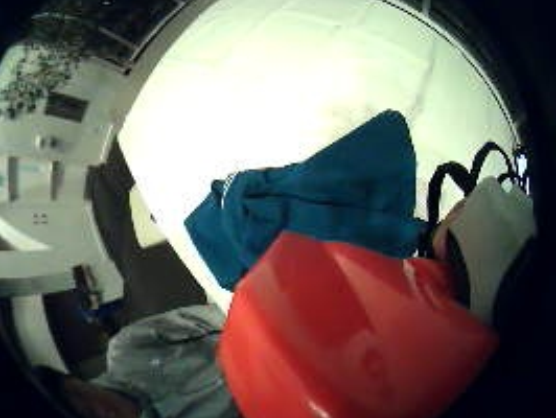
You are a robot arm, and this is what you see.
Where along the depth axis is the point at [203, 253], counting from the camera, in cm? 24.0 cm
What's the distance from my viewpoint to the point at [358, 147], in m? 0.185 m
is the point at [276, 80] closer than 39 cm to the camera Yes
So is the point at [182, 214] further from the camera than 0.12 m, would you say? Yes
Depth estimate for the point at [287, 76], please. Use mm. 231 mm
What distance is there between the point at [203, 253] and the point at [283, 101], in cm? 28.4 cm
